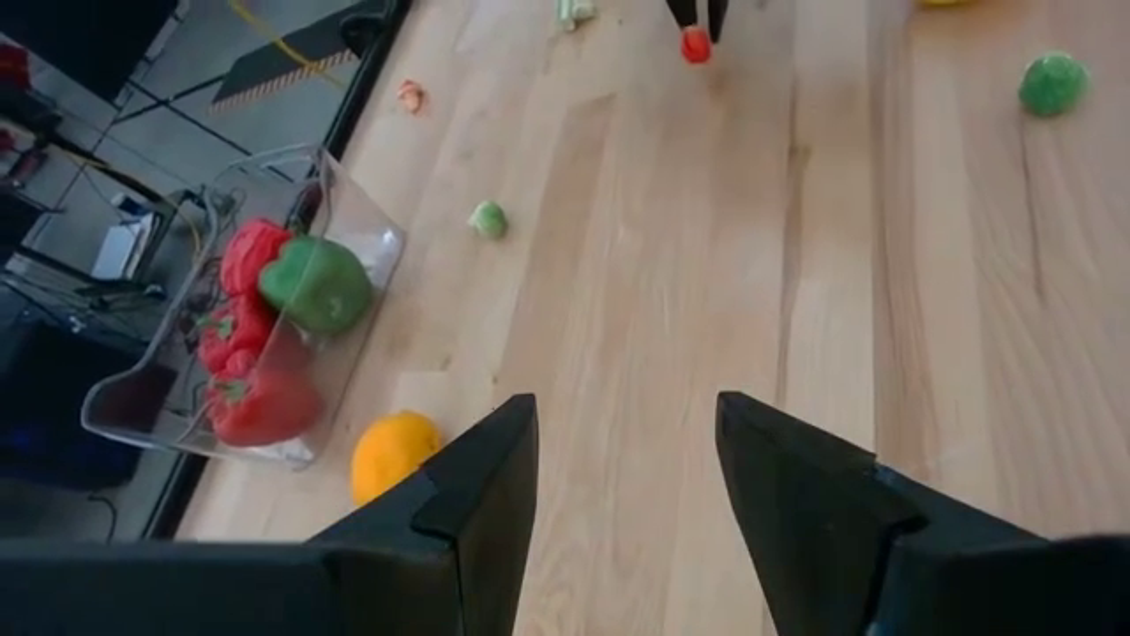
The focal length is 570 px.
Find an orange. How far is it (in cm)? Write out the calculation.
Pixel: (398, 442)
Endpoints: (352, 476), (430, 421)
Apparent size = sqrt((430 - 352)**2 + (476 - 421)**2) = 95 px
Actual size ~ 5.8 cm
Depth = focal length * actual size / apparent size = 570 * 5.8 / 95 = 34.8 cm
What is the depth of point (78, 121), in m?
3.54
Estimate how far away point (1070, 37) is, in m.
0.32
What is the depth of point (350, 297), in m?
0.48
